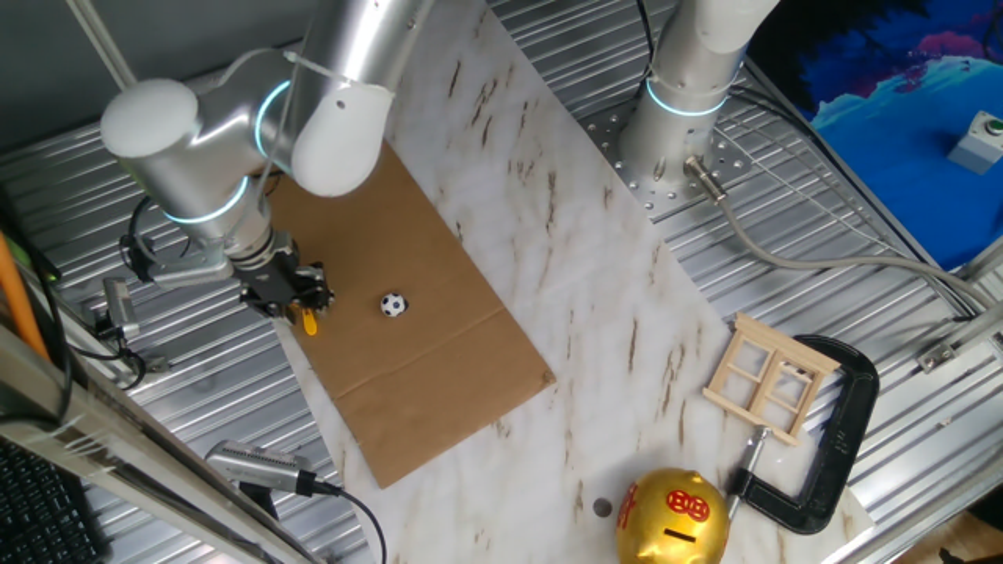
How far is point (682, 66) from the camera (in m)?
1.006
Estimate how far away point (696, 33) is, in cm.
94.8
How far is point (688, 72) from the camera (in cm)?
100.9
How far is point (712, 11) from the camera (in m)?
0.896
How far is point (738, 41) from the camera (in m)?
0.960
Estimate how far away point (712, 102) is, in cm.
106.2
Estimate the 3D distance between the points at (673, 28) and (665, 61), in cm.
5.1
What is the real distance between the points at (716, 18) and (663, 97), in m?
0.178
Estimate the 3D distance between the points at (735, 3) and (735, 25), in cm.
4.1
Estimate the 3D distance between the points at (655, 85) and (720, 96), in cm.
9.5
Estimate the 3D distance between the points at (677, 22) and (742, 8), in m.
0.096
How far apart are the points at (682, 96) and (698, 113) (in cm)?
4.5
